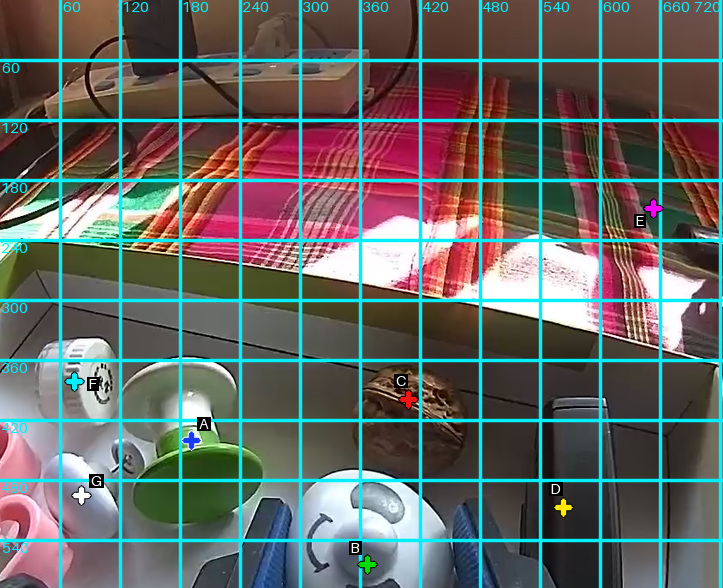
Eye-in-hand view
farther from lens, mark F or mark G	Mark F.
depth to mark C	5.0 in.
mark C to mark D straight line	1.8 in.
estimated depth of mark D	4.0 in.
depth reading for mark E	9.7 in.
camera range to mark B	3.7 in.
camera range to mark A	4.6 in.
